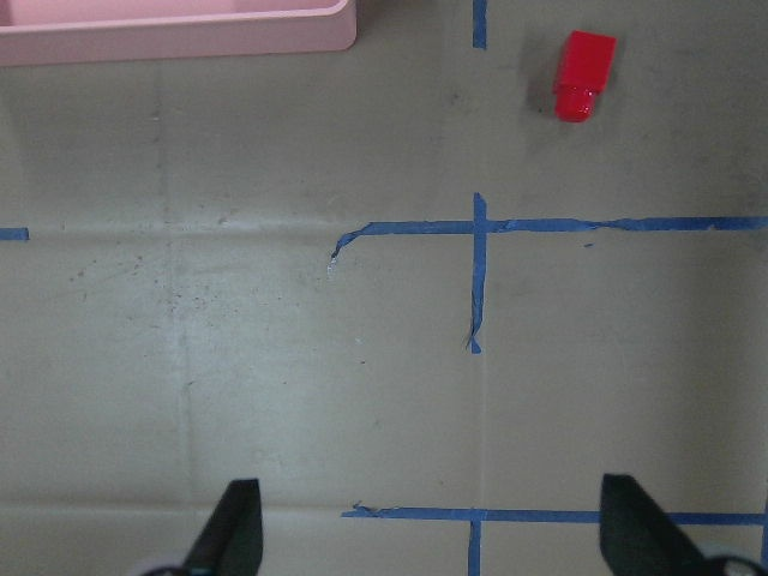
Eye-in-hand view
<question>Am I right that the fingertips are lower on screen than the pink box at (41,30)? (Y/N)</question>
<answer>Y</answer>
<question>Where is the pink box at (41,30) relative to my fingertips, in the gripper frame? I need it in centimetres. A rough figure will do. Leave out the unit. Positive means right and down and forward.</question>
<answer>-23, -20, 21</answer>
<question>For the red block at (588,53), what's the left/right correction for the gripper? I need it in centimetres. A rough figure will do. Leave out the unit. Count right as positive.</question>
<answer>13</answer>
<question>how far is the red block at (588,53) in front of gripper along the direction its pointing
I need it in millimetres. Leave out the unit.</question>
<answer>251</answer>
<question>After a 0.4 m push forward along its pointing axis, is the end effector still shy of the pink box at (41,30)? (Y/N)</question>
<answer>N</answer>
